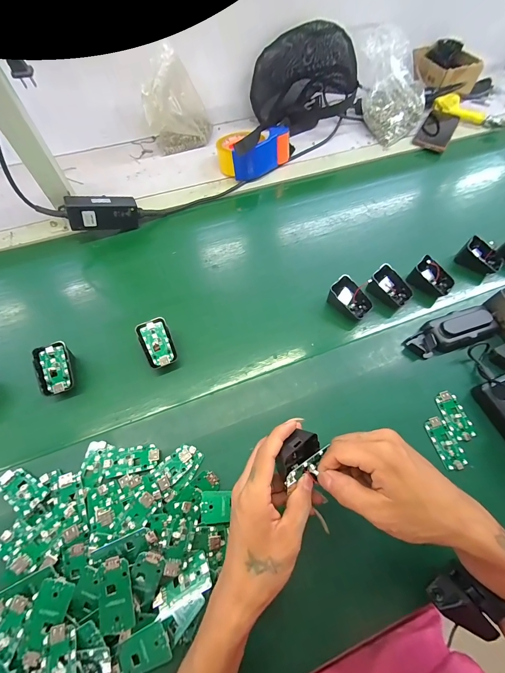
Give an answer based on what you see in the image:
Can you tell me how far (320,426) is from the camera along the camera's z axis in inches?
15.02

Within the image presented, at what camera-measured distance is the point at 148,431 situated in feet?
1.209

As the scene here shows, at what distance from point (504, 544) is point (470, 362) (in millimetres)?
264

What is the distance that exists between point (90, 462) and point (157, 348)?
0.532 feet

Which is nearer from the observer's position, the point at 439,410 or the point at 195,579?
the point at 195,579

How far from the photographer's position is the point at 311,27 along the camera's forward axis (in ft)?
1.971

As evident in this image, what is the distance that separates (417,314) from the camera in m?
0.473

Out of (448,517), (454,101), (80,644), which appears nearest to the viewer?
(448,517)

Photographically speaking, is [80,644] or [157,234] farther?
[157,234]

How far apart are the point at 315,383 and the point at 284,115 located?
708 millimetres

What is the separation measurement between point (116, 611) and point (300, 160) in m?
0.806

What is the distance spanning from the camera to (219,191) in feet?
1.992

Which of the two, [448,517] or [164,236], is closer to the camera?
[448,517]

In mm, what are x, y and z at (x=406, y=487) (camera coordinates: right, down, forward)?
(121, 119, 225)

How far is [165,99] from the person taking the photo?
1.972 ft

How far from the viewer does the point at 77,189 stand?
24.37 inches

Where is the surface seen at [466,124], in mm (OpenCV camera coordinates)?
(570, -565, 759)

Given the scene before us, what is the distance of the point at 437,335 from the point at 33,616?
57.6 cm

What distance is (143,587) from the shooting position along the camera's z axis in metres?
0.288

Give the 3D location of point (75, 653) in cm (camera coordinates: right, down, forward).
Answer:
(-16.3, 29.2, 26.3)

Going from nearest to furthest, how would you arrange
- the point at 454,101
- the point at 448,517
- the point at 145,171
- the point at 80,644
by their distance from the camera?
1. the point at 448,517
2. the point at 80,644
3. the point at 145,171
4. the point at 454,101

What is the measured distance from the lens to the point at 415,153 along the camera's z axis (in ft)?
2.303

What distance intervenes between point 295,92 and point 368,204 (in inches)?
18.28
